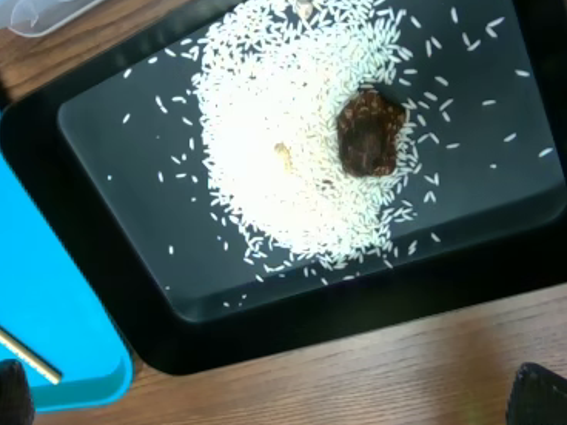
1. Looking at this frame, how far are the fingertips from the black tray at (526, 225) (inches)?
I'd put it at 8.7 in.
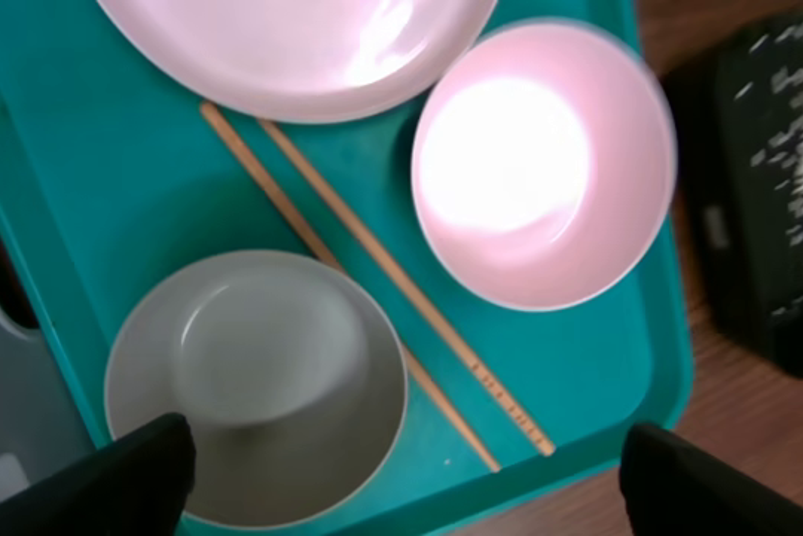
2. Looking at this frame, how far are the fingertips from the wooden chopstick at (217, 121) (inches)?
I'd put it at 7.2 in.
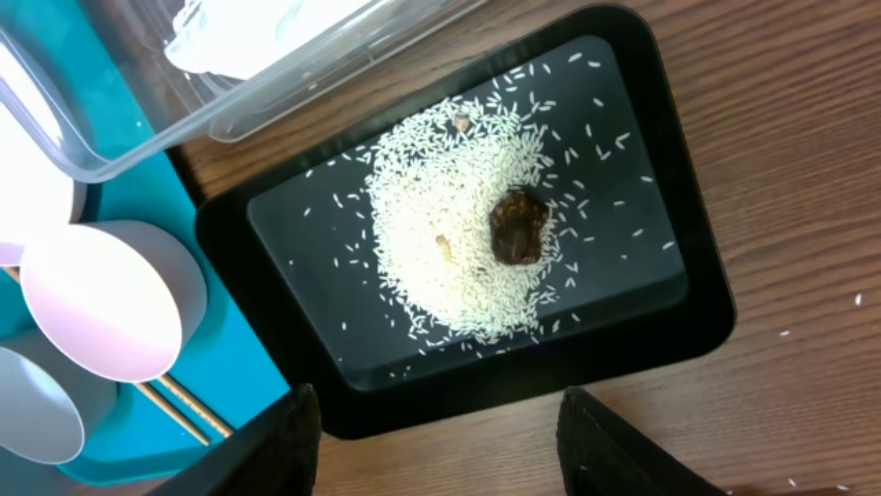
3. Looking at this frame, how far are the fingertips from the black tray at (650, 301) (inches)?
I'd put it at 8.7 in.
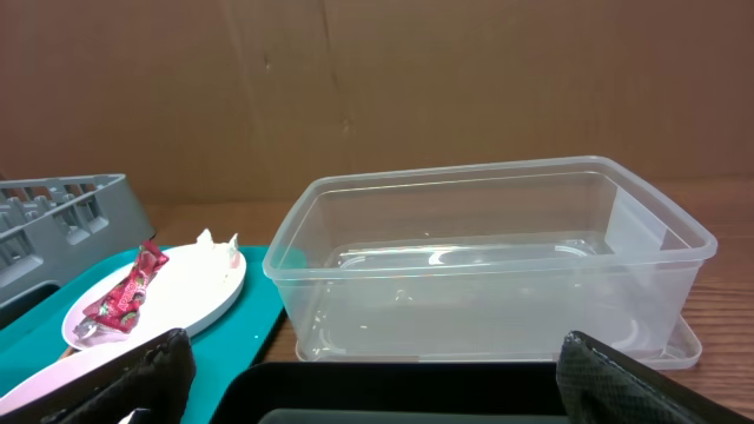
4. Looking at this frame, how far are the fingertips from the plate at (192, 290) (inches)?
I'd put it at 15.7 in.
